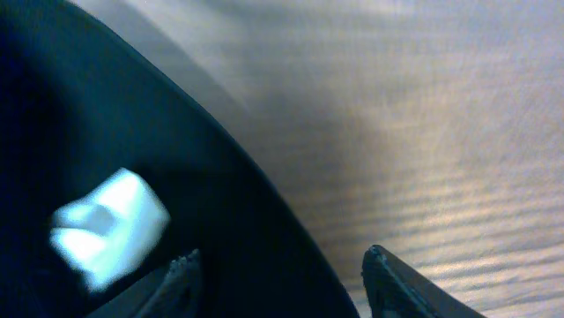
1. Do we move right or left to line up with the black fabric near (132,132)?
left
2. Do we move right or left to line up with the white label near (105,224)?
left
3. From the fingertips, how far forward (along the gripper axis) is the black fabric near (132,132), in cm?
roughly 5.0 centimetres
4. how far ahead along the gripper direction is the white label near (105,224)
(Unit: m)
roughly 0.017 metres
